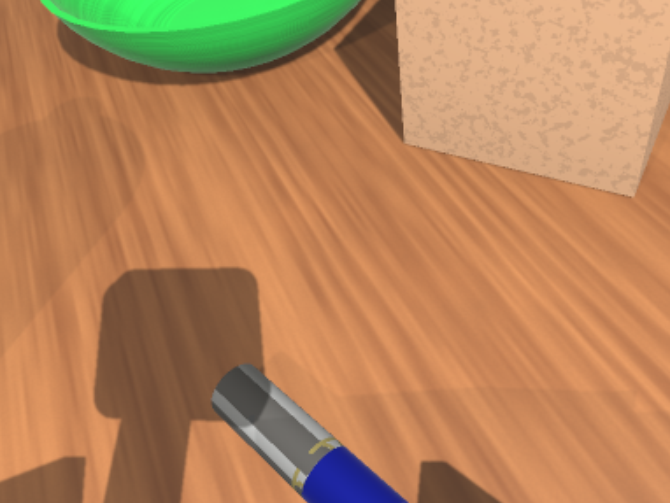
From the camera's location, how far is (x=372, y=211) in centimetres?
21.9

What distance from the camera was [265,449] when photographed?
15.7 cm

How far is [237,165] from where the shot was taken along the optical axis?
24.2 cm

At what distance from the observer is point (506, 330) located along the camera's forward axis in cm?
18.4

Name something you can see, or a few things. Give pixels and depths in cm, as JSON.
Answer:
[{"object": "battery", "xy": [311, 460], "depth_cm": 15.1}]

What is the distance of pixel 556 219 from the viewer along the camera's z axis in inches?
8.18

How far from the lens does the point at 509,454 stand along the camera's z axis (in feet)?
0.53

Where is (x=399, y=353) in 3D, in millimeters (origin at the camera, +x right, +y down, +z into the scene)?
(16, 26, 183)

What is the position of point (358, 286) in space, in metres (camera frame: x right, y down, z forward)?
(0.006, 0.010, 0.199)

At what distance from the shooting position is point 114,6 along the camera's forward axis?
0.30 metres

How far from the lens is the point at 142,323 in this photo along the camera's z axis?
19.9 cm
